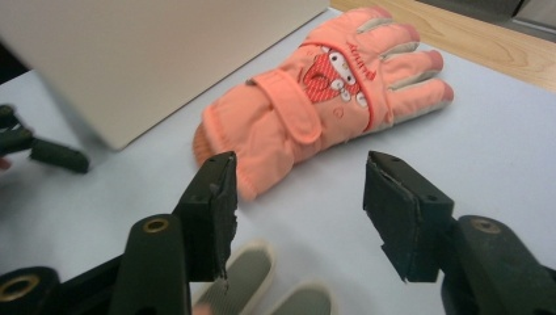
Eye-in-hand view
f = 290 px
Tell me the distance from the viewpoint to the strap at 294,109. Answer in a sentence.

The strap at 294,109 lies at roughly 0.191 m from the camera.

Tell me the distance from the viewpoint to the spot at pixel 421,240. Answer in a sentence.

The spot at pixel 421,240 lies at roughly 0.074 m from the camera.

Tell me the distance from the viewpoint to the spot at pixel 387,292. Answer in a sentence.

The spot at pixel 387,292 lies at roughly 0.162 m from the camera.

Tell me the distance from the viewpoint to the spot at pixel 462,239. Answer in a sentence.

The spot at pixel 462,239 lies at roughly 0.064 m from the camera.

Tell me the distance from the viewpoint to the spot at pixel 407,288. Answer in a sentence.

The spot at pixel 407,288 lies at roughly 0.162 m from the camera.

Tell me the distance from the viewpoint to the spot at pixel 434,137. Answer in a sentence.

The spot at pixel 434,137 lies at roughly 0.218 m from the camera.

